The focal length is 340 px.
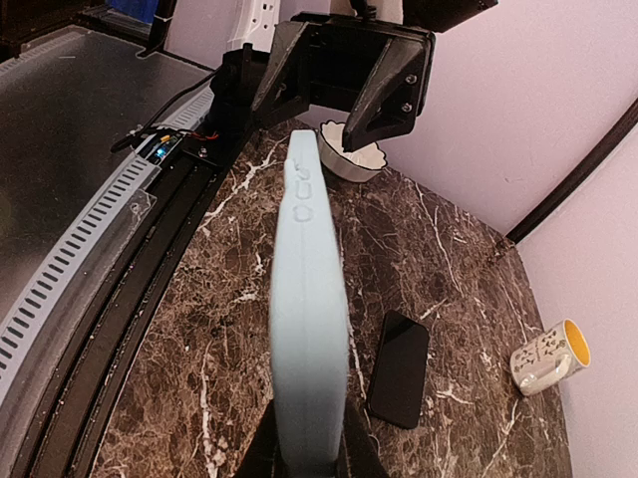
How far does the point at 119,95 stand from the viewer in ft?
1.527

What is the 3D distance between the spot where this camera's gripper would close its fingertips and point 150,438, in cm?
21.4

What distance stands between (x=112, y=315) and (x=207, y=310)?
96 millimetres

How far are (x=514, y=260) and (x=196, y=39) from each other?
0.884m

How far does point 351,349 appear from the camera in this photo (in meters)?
0.372

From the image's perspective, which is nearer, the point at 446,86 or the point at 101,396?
the point at 101,396

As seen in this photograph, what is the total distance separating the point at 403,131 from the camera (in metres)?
0.214

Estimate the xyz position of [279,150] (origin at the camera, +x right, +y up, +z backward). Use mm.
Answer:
(-50, 149, -559)

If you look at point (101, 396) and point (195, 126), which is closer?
point (101, 396)

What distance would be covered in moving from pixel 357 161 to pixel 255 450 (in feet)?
1.904

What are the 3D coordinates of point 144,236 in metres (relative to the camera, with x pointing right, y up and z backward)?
(-0.179, 0.004, -0.342)

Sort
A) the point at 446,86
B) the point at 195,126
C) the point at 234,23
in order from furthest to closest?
the point at 446,86
the point at 195,126
the point at 234,23

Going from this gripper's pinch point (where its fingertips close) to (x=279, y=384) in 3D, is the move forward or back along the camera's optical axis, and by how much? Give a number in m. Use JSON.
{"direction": "back", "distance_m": 0.040}

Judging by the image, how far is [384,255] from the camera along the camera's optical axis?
1.661 feet

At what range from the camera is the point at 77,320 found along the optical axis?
0.826 ft

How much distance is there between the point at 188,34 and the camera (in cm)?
59.9

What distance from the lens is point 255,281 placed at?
37.5 cm

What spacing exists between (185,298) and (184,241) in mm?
71

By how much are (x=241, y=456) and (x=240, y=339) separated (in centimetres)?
11.5

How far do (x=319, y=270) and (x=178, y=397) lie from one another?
265 mm

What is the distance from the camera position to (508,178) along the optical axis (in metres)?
0.731

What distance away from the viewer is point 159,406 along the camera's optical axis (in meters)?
0.245

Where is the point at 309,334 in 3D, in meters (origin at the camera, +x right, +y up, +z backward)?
(0.000, -0.015, -0.052)

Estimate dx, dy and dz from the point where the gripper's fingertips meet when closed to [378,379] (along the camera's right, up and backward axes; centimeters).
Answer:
(7.7, -10.4, -26.1)

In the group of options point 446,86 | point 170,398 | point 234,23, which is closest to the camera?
point 170,398

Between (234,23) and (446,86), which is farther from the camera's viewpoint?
(446,86)

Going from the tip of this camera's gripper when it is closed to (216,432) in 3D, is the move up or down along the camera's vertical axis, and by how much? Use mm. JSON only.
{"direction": "down", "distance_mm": 113}
